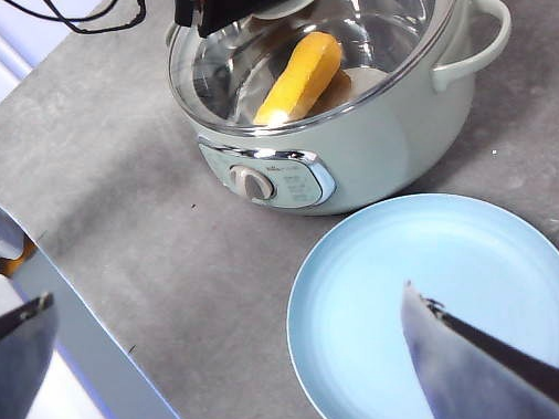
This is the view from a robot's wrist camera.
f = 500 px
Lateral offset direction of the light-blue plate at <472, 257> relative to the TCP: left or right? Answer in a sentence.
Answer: It's right for the light-blue plate at <472, 257>.
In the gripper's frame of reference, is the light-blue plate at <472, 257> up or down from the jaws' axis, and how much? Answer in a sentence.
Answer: The gripper should go 97 millimeters down.
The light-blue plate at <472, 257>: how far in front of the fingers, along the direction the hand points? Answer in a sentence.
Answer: I'd say 224 millimeters.
